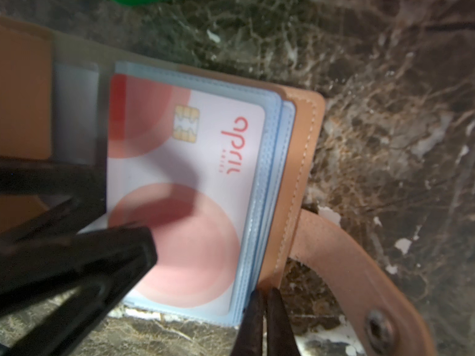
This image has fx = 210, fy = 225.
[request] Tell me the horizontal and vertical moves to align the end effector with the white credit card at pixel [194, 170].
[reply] left 1.0 inches, up 2.2 inches
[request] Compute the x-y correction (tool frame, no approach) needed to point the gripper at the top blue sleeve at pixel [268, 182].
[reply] right 0.1 inches, up 2.1 inches
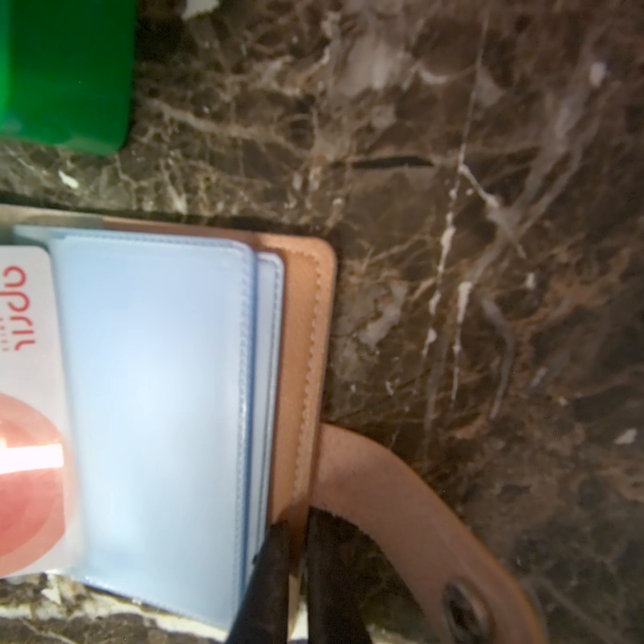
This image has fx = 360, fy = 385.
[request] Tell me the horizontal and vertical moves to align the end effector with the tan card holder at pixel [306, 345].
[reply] right 0.1 inches, up 1.9 inches
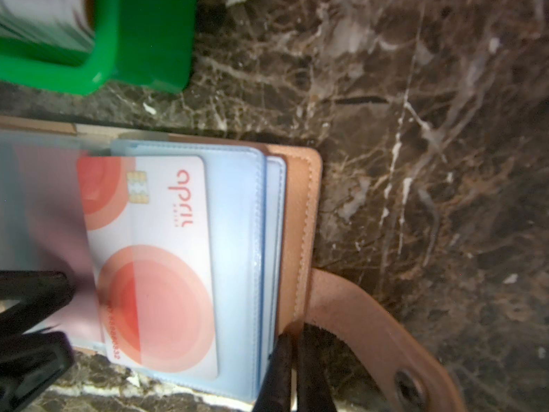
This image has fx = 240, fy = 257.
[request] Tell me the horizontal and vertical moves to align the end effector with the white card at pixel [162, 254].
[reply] left 1.9 inches, up 1.4 inches
